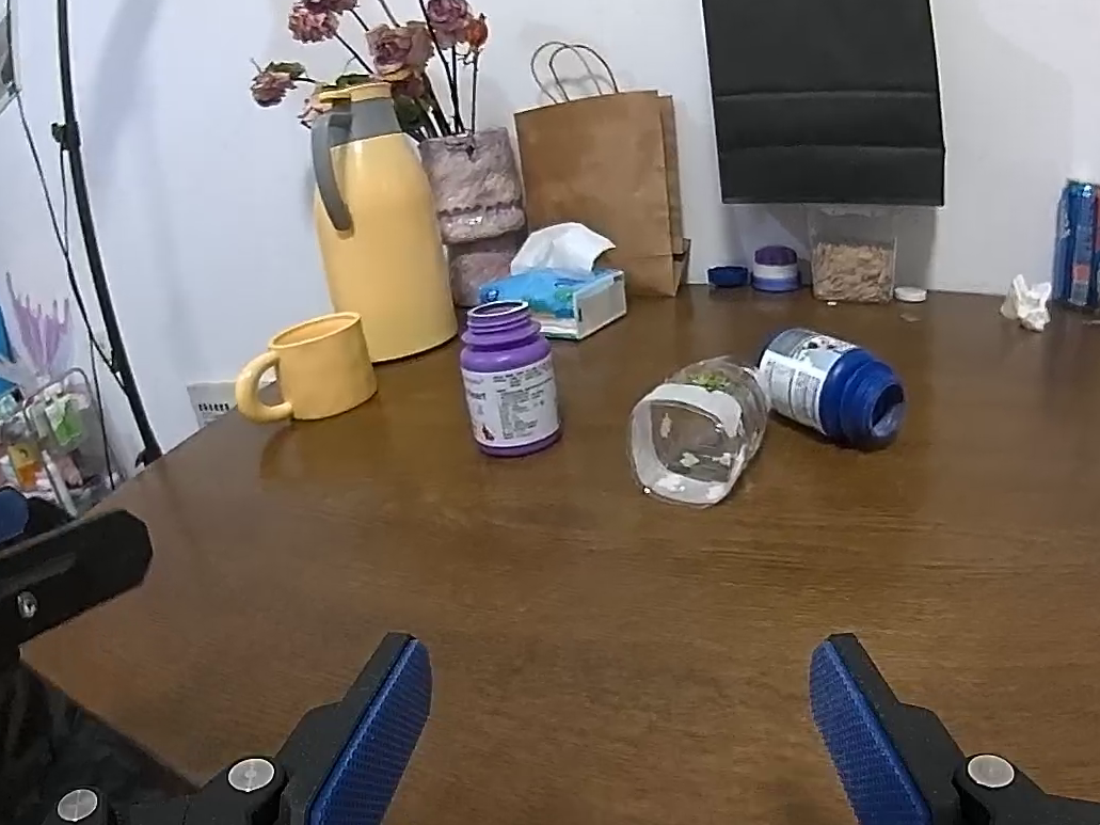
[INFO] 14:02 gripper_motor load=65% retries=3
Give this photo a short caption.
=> A gripper in front of a wooden table scattered with household items.
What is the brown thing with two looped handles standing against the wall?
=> It is a paper bag.
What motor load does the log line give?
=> 65%
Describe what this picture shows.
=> A robot gripper with blue pads faces a brown wooden table holding a mug, a jug, dried flowers in a vase, a paper bag, tissues and several plastic containers.
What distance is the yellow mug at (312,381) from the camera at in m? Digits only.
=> 0.548
